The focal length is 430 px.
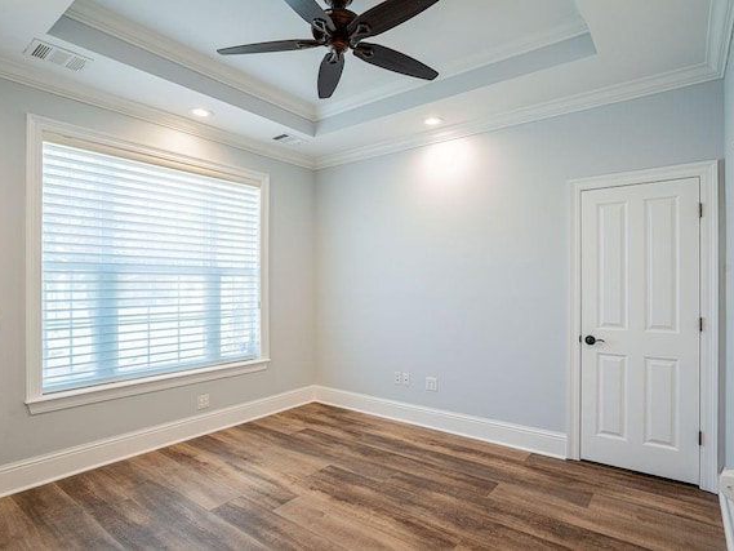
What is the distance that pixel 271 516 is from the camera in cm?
248

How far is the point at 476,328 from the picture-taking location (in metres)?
3.73

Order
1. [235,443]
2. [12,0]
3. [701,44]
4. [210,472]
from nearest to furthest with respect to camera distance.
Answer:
[12,0] → [701,44] → [210,472] → [235,443]

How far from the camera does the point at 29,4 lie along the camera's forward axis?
7.09ft

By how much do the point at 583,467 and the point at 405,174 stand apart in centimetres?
285

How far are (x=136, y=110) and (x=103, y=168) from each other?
20.8 inches

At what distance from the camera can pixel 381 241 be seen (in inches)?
172

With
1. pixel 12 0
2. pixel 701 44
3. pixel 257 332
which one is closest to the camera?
pixel 12 0

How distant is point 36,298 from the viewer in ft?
9.36

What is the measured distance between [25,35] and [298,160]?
102 inches

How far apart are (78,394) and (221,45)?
2.66 m

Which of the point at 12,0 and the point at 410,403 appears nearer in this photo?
the point at 12,0

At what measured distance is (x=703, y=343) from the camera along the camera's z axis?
2767mm

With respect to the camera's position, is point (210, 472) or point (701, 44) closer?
point (701, 44)

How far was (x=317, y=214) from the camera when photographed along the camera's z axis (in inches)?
193

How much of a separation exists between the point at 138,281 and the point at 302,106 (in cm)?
210

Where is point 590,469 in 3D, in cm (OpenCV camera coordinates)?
(159, 138, 308)

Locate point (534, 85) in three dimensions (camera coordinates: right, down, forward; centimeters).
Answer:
(119, -135, 306)

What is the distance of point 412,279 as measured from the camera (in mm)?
4140

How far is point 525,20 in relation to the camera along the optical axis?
8.80 ft

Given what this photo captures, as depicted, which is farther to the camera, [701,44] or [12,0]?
[701,44]

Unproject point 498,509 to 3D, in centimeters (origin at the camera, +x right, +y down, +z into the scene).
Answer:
(78, 138, 256)

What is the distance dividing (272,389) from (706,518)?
3.53 m
